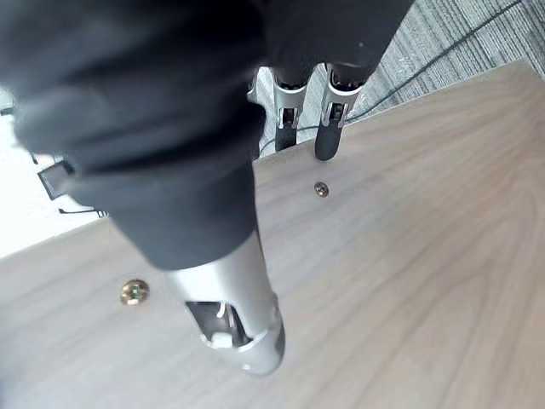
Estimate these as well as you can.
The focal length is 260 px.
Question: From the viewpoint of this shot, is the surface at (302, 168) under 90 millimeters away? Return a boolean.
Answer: false

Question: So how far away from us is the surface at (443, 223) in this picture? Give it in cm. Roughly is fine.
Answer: 19 centimeters.

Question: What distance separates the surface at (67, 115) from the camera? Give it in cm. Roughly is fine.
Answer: The depth is 4 centimeters.

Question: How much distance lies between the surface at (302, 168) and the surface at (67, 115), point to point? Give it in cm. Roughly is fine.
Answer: Somewhere around 14 centimeters.

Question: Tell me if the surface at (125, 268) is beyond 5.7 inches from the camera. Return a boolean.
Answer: false

